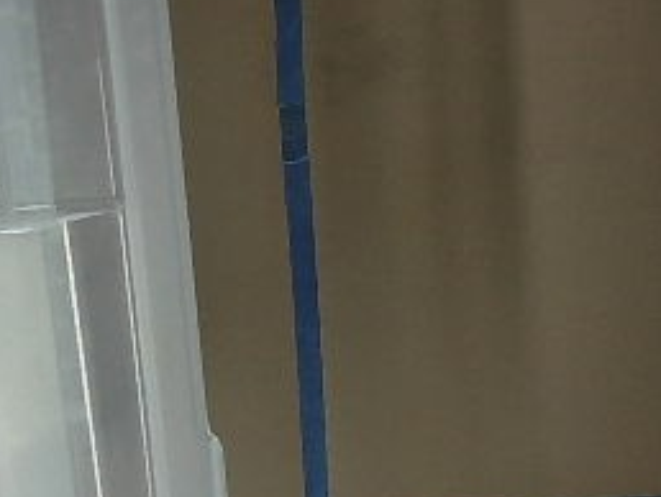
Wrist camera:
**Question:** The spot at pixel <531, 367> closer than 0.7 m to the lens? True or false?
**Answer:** true

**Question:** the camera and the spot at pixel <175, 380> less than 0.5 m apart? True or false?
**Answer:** true

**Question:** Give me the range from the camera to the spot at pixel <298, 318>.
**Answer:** around 0.476 m

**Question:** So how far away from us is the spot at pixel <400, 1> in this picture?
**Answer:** around 0.451 m

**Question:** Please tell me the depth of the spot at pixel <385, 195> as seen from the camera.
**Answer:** around 0.467 m

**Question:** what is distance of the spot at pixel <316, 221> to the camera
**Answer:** around 0.468 m

